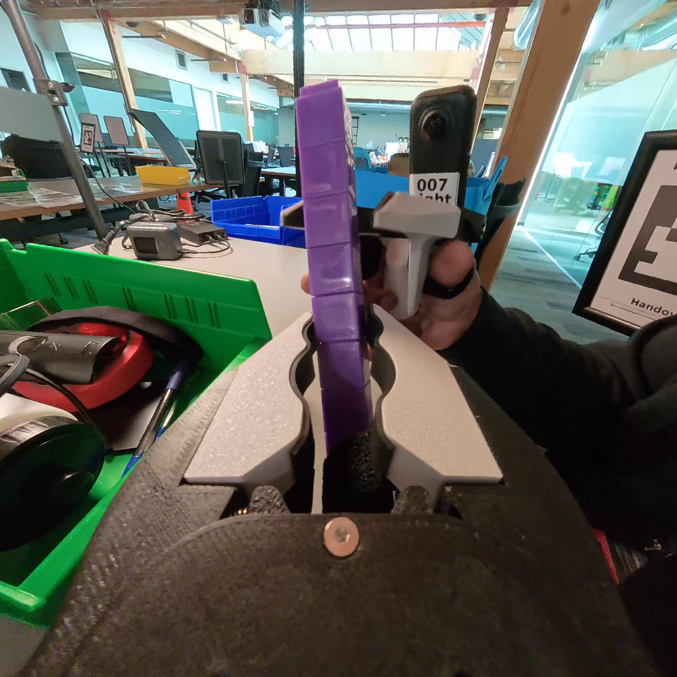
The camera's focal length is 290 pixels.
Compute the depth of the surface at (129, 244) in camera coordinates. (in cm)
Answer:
62.1
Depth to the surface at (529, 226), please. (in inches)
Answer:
180.3
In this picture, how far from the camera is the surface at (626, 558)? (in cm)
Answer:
18.4
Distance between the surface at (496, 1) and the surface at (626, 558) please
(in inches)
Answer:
249.4
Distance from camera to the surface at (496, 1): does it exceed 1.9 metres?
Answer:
yep
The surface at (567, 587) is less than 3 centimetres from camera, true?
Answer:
nope
